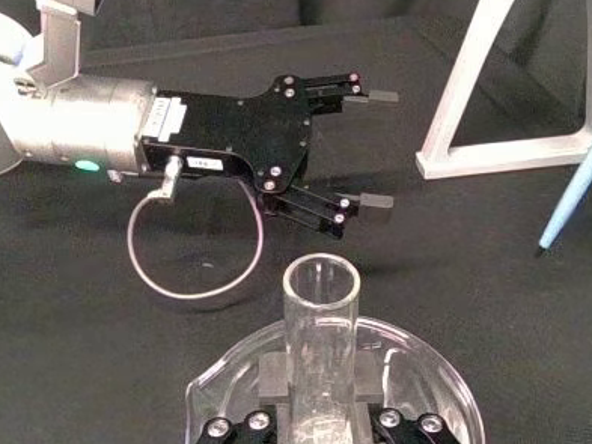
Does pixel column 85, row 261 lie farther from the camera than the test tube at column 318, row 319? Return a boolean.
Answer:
True
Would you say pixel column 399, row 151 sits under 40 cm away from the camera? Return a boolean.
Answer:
False
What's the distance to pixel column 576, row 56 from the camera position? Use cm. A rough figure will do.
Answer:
79 cm from the camera.
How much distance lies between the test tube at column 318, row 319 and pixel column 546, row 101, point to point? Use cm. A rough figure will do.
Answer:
I'd say 53 cm.
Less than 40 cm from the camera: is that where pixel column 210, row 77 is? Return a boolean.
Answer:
False
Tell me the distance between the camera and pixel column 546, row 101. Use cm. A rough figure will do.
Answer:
I'd estimate 58 cm.
